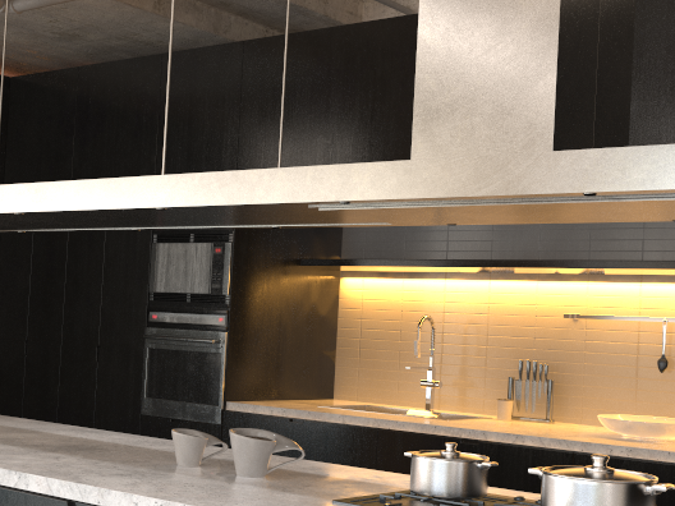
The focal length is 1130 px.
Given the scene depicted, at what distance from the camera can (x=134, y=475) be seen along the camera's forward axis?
314 centimetres

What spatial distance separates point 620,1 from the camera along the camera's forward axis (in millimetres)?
2765

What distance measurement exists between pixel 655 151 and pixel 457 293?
175 inches

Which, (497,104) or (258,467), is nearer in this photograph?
(497,104)

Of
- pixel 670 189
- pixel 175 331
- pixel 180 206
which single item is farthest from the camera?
pixel 175 331

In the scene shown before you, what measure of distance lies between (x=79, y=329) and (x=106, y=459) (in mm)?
3870

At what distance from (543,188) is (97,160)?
525 centimetres

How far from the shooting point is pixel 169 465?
3.41 m

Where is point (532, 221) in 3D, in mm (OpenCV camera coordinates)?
(500, -80, 2911)

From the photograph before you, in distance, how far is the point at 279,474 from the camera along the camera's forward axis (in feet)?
10.9

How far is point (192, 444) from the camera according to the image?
3389 mm

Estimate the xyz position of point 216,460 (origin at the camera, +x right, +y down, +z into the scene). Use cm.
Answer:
(-39, 66, 360)

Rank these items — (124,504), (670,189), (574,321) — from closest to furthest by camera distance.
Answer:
1. (670,189)
2. (124,504)
3. (574,321)

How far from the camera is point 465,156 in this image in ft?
8.37

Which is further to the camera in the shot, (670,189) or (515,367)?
(515,367)

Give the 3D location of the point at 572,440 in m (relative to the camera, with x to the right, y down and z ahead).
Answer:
(1.06, 0.85, 5.11)

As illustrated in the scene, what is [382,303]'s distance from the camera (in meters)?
7.03

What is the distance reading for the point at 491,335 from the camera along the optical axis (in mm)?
6531

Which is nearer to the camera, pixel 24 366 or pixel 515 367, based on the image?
pixel 515 367

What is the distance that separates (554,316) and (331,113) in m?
1.67

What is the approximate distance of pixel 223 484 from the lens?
3057mm

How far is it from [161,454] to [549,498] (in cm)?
159

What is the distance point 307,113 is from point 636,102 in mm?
1893
